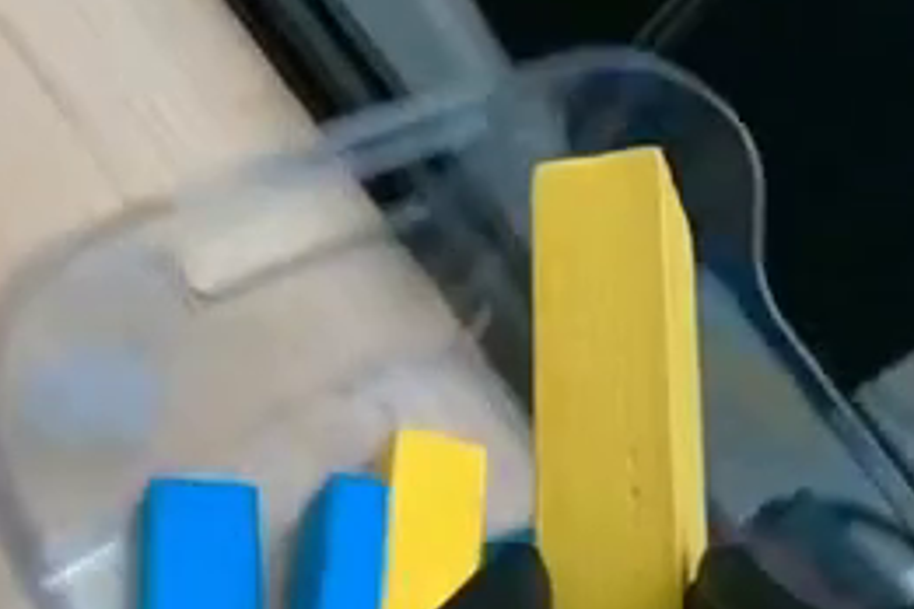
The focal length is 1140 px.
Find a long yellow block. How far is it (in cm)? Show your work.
Location: (618, 509)
Endpoints: (538, 530), (706, 527)
Apparent size = √((706 − 538)² + (530 − 527)²) = 168 px
Physical size ≈ 1.8 cm
Distance = focal length × physical size ÷ apparent size = 1140 × 1.8 ÷ 168 = 12.2 cm
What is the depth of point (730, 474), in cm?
31.7
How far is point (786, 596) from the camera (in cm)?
9.3
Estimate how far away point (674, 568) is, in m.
0.11
